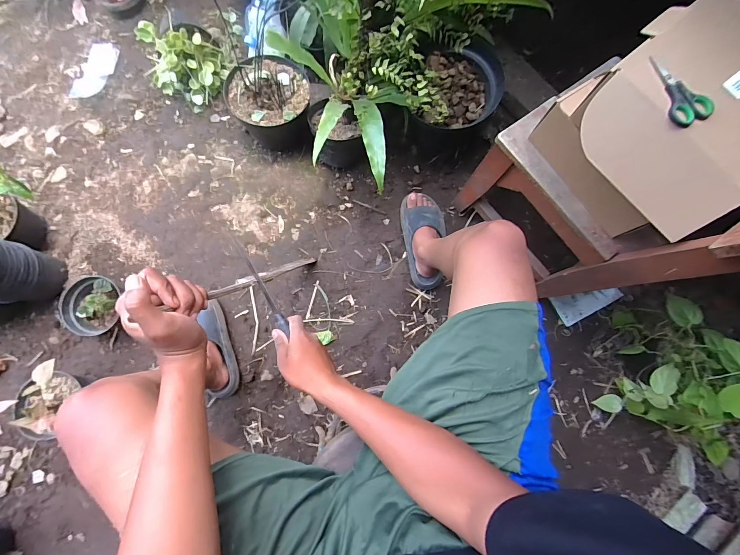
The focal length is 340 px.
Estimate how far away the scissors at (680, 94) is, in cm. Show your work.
Opposite edges: (648, 59), (714, 106)
Real size across the view: about 11.4 cm
Size in pixels = sqrt((714 - 648)^2 + (106 - 59)^2) = 81 px
Distance from the camera = focal length * real size / size in pixels = 340 * 11.4 / 81 = 47.9 cm
